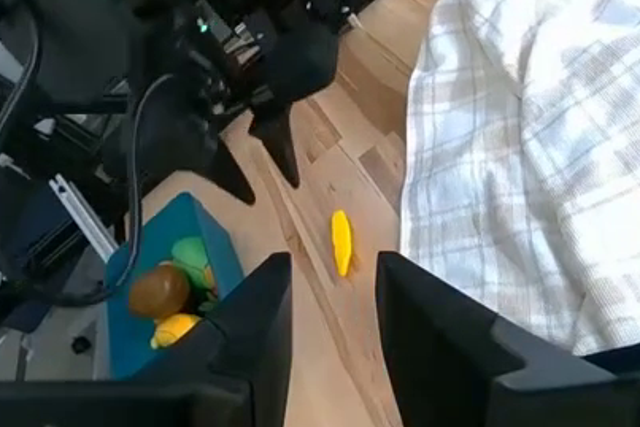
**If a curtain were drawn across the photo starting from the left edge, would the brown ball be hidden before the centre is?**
Yes.

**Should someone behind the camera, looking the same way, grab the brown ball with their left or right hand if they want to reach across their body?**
Right.

